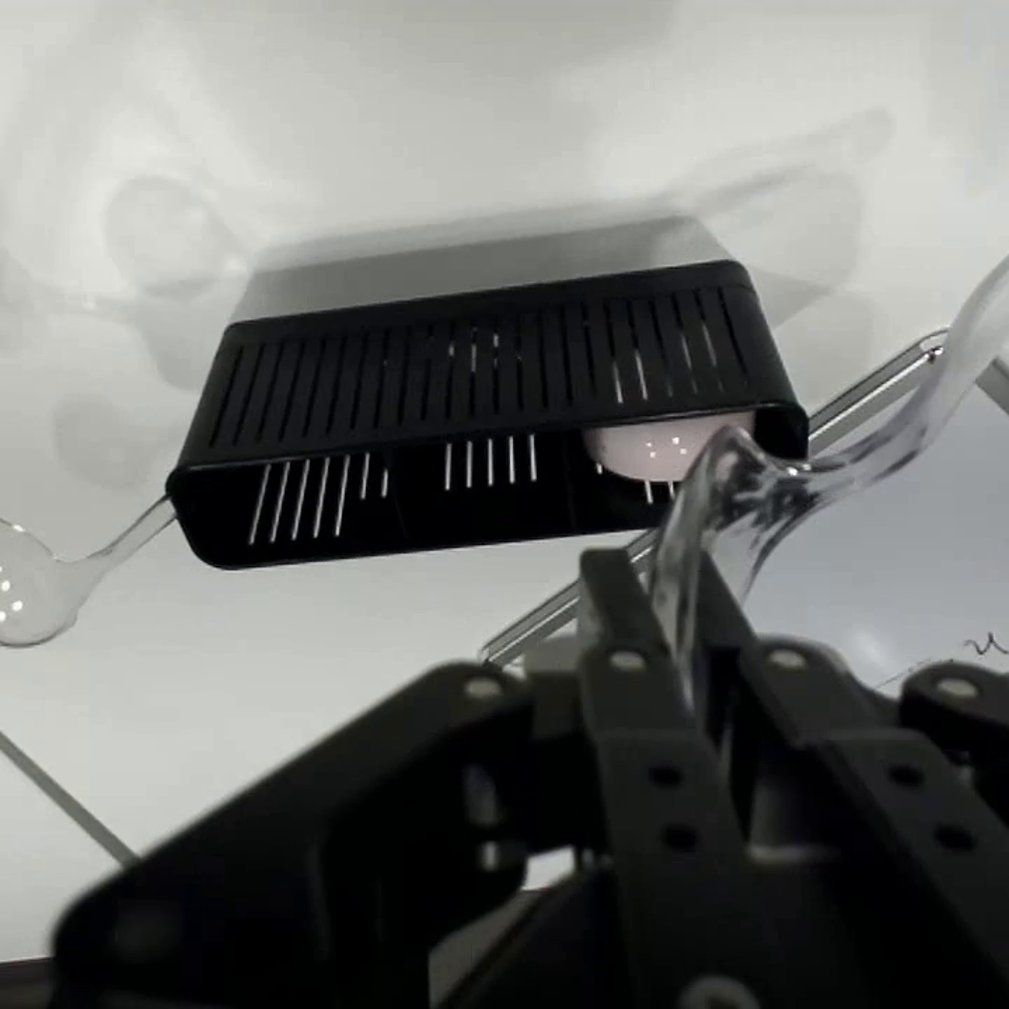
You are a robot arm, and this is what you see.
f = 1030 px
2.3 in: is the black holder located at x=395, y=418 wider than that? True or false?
True
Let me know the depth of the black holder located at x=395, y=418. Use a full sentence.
The depth of the black holder located at x=395, y=418 is 40.5 cm.
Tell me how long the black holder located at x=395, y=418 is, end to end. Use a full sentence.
The span of the black holder located at x=395, y=418 along its longest direction is 23.7 cm.
